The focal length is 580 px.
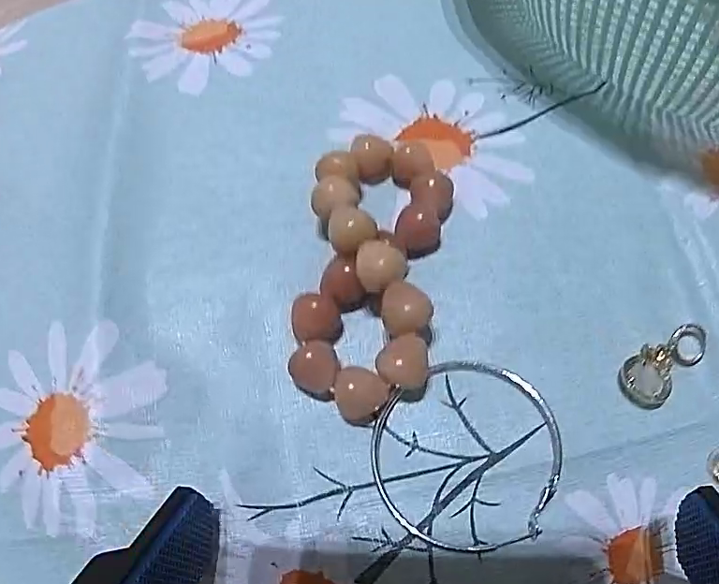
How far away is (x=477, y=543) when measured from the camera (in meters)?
0.12

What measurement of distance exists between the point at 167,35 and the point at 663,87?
17.8 centimetres

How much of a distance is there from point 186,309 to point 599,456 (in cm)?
10.9

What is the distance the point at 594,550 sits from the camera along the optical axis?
0.12m

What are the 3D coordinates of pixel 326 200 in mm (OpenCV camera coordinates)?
(-9, -23, 143)

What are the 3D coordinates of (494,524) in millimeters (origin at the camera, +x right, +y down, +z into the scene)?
(29, 52, 119)

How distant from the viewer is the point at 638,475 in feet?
0.40

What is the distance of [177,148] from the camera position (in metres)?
0.17

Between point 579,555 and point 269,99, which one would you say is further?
point 269,99

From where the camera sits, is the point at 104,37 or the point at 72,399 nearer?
the point at 72,399

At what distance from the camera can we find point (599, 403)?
0.433 feet

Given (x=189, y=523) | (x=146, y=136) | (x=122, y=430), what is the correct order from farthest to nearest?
1. (x=146, y=136)
2. (x=122, y=430)
3. (x=189, y=523)

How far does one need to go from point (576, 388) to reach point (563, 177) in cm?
6.6

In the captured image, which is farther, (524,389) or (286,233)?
(286,233)

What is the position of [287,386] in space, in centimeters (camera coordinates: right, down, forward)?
(-1.7, 2.2, 13.5)

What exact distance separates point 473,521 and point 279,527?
0.142 ft

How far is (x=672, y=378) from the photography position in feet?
0.44

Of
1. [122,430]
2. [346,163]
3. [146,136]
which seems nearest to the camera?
[122,430]

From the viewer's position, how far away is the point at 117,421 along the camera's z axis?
131 mm

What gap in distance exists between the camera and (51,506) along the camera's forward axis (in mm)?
121

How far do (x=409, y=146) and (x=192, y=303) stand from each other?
0.07 m

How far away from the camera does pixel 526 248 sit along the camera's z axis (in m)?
0.15

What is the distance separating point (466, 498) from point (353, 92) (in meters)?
0.13
